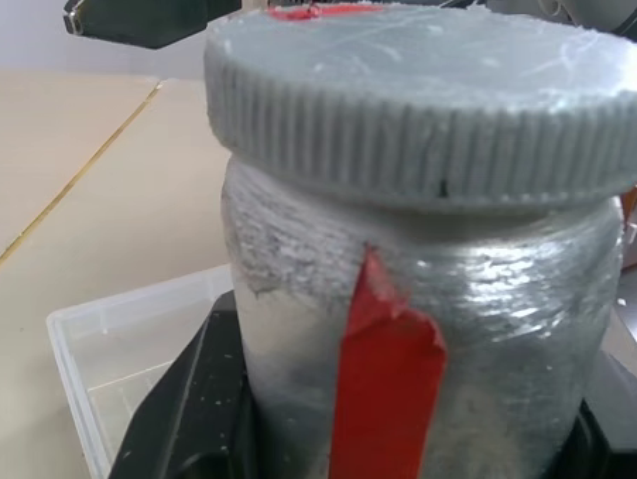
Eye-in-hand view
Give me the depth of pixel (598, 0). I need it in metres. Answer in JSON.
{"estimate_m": 0.250}

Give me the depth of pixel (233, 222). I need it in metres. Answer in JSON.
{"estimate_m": 0.062}

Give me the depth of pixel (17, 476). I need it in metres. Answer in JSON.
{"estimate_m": 0.215}

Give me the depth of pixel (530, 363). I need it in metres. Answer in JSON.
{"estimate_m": 0.056}

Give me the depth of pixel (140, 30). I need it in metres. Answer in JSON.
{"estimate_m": 0.139}

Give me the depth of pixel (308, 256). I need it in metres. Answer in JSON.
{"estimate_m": 0.058}

